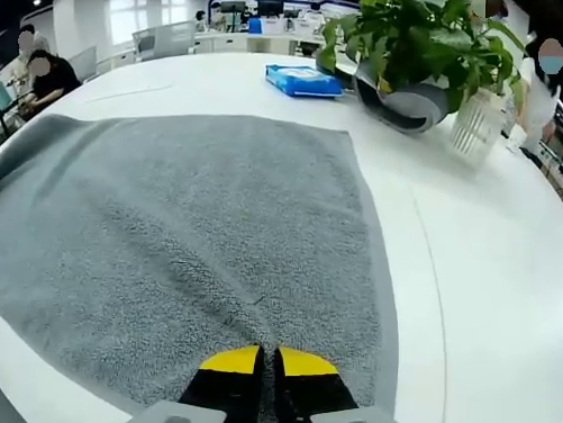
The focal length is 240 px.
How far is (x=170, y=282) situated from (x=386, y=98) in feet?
1.293

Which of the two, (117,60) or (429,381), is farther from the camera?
(117,60)

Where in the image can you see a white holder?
(479, 123)

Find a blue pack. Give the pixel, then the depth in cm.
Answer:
(305, 81), 38.7 cm

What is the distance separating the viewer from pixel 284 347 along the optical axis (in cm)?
10.9

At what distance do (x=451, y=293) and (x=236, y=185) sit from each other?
0.656ft

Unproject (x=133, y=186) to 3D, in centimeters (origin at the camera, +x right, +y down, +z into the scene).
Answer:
(-14.0, -2.8, 19.3)

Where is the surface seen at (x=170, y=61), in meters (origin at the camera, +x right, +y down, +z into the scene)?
(-0.455, -0.664, 0.789)

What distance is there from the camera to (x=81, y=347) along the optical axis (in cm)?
8.8

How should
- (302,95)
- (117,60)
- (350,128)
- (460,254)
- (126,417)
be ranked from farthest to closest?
(117,60) → (302,95) → (350,128) → (460,254) → (126,417)

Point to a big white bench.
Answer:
(479,276)

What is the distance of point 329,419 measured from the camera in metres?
0.049

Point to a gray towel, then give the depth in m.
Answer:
(175, 241), 0.153 m

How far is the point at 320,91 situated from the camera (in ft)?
1.310

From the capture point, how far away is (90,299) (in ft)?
0.367

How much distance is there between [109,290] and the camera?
119 millimetres

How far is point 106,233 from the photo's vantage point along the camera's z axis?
5.98 inches

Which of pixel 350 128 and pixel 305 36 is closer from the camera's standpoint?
pixel 350 128

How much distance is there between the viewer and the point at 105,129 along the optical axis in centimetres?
29.1

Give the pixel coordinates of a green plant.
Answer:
(423, 29)

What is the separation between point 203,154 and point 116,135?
0.171 m

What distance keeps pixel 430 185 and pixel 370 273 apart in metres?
0.172
